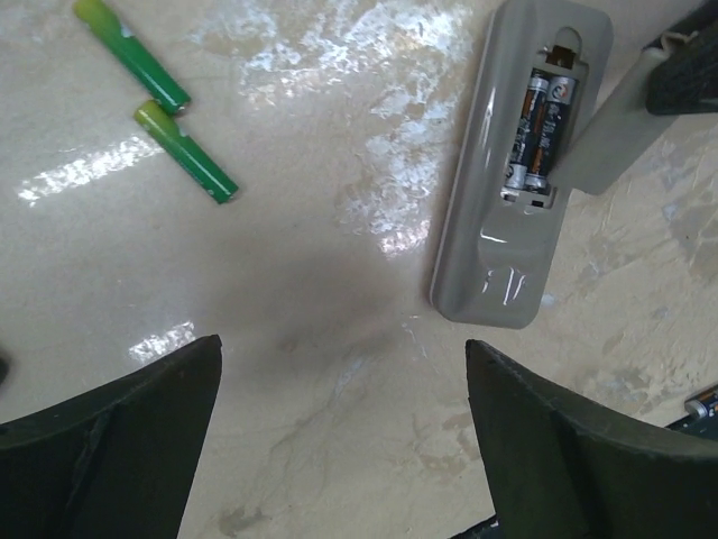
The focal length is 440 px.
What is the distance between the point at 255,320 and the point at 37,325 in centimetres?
8.4

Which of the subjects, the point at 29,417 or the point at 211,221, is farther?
the point at 211,221

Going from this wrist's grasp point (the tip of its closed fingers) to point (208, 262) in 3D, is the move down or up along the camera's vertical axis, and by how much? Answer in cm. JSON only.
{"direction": "up", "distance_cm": 2.9}

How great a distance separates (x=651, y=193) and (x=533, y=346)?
0.304ft

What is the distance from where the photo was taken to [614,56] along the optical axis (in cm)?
18.9

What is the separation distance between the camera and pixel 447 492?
0.230m

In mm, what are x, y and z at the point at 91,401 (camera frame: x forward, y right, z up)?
(87, -55, -26)

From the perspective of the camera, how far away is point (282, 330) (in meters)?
0.191

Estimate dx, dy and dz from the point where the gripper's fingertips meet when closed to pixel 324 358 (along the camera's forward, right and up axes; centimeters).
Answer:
(5.0, -1.1, -1.4)

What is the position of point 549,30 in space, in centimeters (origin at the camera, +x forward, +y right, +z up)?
(16.0, 6.8, 8.9)

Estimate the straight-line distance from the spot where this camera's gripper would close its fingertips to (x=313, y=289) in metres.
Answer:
0.047

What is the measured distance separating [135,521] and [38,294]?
12.0 centimetres

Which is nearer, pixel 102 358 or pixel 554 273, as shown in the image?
pixel 102 358

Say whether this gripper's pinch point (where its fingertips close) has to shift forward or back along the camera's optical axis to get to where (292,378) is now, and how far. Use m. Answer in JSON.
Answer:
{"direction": "forward", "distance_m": 0.049}

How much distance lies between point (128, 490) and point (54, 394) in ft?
0.401

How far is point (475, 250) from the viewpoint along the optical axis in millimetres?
178

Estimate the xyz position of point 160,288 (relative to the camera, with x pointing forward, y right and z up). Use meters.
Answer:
(0.177, -0.084, -0.006)

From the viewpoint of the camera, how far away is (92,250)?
16.9 cm

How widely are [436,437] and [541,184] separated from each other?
13.1 cm

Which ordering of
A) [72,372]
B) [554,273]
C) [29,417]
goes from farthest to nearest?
[554,273]
[72,372]
[29,417]

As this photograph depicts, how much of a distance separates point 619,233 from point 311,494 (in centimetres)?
19.8

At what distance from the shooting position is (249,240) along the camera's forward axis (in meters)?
0.179

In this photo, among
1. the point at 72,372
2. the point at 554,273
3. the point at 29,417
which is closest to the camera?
the point at 29,417

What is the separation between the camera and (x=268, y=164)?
0.568 ft

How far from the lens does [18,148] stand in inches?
6.14

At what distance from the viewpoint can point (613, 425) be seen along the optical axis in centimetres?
7.8

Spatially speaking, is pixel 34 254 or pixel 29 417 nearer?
pixel 29 417
